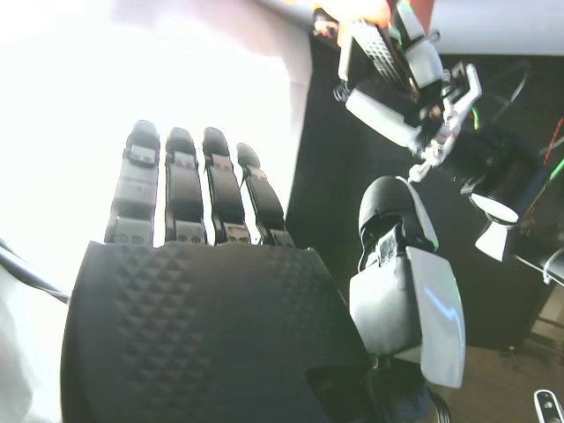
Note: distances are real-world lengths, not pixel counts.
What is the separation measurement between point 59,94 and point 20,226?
18.0cm

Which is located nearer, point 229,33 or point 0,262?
point 0,262

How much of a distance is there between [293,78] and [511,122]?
55.0 cm

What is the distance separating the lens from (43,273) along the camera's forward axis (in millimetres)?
374

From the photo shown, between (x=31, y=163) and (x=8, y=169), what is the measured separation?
2.6cm

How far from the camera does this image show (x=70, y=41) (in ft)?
1.112

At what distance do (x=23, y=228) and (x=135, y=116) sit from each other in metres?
0.215

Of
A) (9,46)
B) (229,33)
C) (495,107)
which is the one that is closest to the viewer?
(9,46)

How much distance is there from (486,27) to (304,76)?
354 mm

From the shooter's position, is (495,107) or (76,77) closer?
(76,77)

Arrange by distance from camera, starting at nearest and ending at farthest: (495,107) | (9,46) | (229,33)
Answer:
(9,46), (229,33), (495,107)

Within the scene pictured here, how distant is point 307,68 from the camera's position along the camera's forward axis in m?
0.589

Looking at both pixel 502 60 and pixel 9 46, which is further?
pixel 502 60

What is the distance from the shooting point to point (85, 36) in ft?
1.139

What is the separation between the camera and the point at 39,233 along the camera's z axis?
365mm

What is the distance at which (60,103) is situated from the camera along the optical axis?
35.0cm

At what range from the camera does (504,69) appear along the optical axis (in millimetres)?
623

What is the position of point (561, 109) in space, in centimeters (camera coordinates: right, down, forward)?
(64.5, -27.2, 60.4)

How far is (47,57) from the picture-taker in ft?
1.077

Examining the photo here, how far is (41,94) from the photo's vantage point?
33.5 cm

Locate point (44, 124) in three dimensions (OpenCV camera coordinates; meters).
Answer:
(-0.308, -0.132, 0.344)

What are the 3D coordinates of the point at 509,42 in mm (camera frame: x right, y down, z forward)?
(466, -380, 540)

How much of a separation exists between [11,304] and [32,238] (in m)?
0.095
